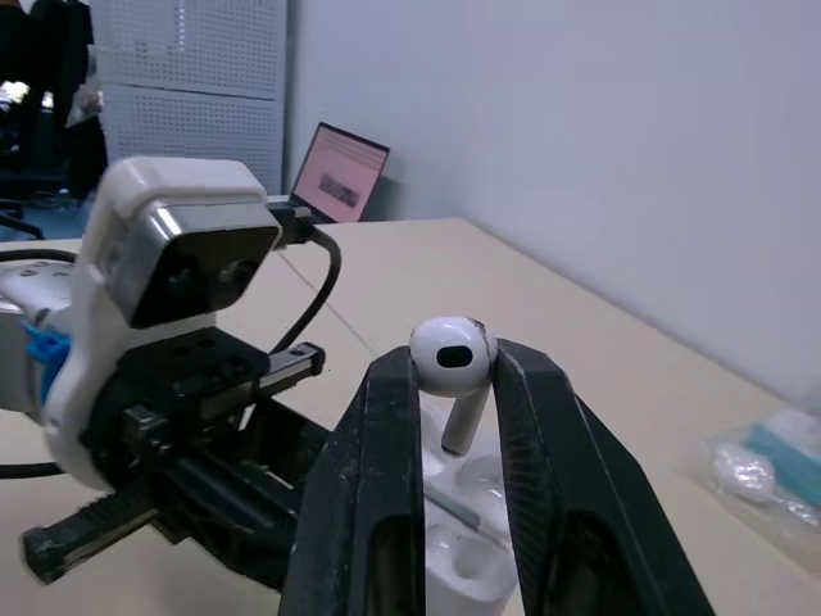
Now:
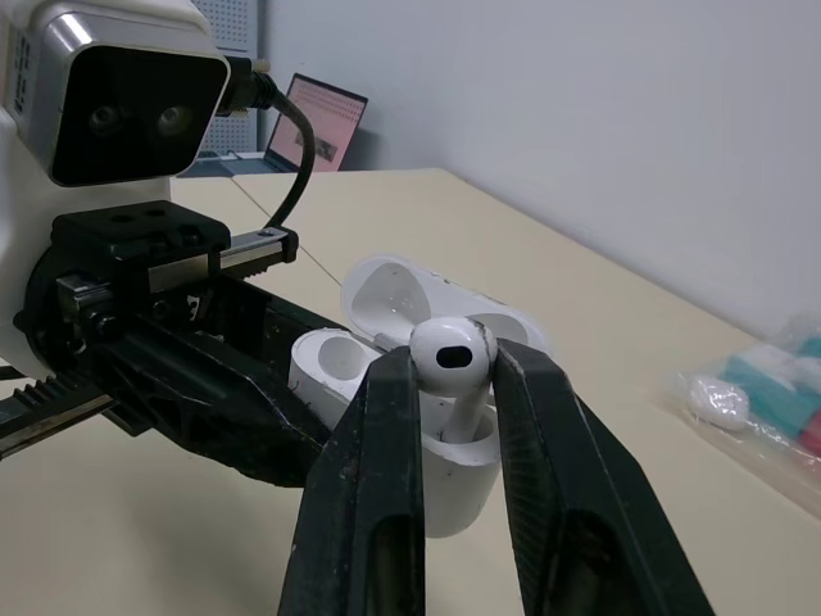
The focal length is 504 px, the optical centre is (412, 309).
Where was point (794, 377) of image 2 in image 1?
out of view
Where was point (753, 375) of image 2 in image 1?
[778, 446]
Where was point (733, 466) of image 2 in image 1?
[760, 544]
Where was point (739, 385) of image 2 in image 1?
[764, 456]
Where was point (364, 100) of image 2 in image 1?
[387, 150]
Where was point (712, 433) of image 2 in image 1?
[737, 506]
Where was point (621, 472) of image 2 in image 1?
on the gripper
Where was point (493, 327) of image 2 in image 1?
hidden
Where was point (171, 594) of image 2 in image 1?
out of view
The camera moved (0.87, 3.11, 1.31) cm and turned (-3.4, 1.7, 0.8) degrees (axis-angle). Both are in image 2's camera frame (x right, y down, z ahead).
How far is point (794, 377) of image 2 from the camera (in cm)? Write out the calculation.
Same point in image 1: out of view, so can't triangulate
Estimated depth ≈ 42.4 cm
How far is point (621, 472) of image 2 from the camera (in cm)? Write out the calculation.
Same point in image 1: it moves with the camera, so can't triangulate
Estimated depth ≈ 6.4 cm
